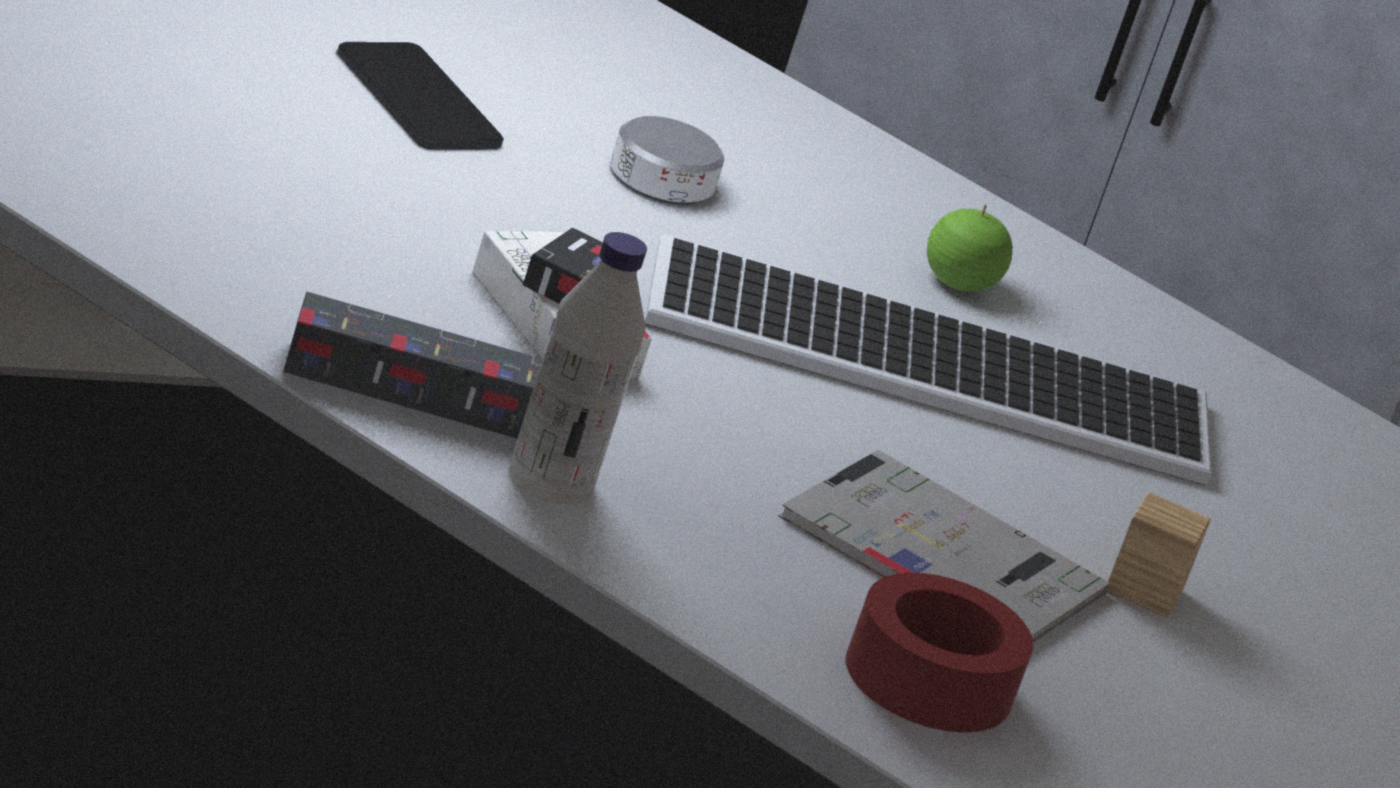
distance from the box near x=412, y=365 to the keyboard near x=930, y=359 = 1.5 ft
distance from the surface at x=1197, y=516 to the surface at x=11, y=771 = 4.3 ft
distance from the surface at x=595, y=400 to the block near x=1157, y=554 = 1.4 ft
